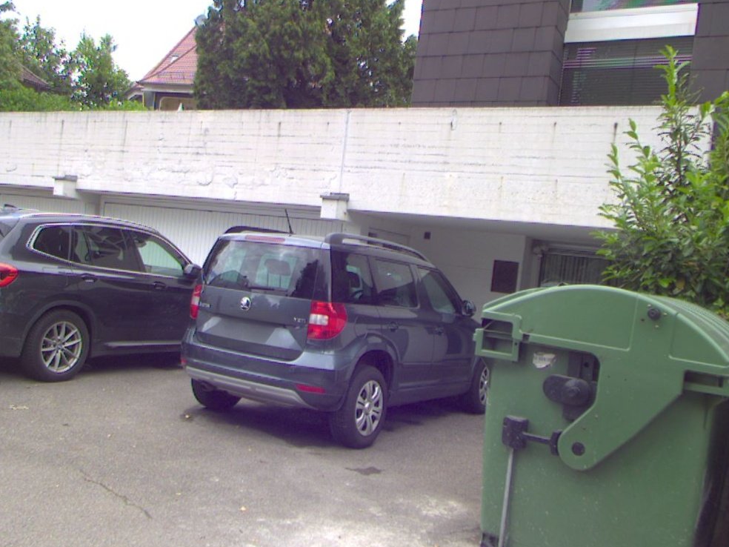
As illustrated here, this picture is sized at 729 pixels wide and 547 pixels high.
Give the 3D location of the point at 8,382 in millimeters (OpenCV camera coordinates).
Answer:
(-3450, 1009, 6813)

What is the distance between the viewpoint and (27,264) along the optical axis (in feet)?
22.3

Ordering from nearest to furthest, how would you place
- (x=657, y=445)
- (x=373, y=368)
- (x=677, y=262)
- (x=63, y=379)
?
(x=657, y=445), (x=677, y=262), (x=373, y=368), (x=63, y=379)

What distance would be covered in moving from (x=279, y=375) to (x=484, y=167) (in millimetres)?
4555

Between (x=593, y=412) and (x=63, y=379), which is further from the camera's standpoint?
(x=63, y=379)

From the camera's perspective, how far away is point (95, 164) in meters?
12.2

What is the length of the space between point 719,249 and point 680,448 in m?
1.66

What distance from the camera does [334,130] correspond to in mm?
10074

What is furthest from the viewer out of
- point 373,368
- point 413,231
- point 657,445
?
point 413,231

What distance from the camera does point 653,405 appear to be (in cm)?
295

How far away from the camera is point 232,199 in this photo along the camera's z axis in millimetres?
10832

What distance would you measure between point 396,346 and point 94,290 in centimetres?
326

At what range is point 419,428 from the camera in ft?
23.3

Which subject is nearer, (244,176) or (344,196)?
(344,196)

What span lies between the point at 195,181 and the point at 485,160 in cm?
458

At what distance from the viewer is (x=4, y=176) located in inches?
520

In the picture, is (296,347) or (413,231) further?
(413,231)

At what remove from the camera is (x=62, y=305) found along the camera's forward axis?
7.03 m

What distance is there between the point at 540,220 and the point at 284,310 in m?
4.18

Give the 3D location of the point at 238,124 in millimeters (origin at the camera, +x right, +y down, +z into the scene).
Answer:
(-1905, -2128, 10837)

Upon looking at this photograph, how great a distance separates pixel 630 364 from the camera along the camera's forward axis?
301 centimetres

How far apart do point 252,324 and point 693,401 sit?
3.65m

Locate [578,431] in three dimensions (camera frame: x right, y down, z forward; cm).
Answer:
(88, 63, 307)
